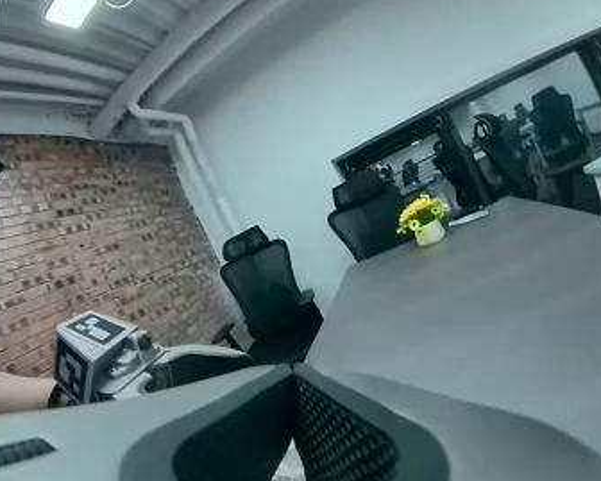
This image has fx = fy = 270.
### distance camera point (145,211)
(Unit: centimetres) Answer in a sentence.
Along the camera's viewing axis, point (145,211) is 192.3 centimetres out.

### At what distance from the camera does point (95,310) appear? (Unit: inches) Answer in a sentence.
From the lens, point (95,310) is about 51.9 inches away.

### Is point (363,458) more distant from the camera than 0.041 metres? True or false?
true

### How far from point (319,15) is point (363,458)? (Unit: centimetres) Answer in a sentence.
The distance separating point (363,458) and point (319,15) is roughly 246.4 centimetres.

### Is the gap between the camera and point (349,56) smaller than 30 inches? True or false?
false

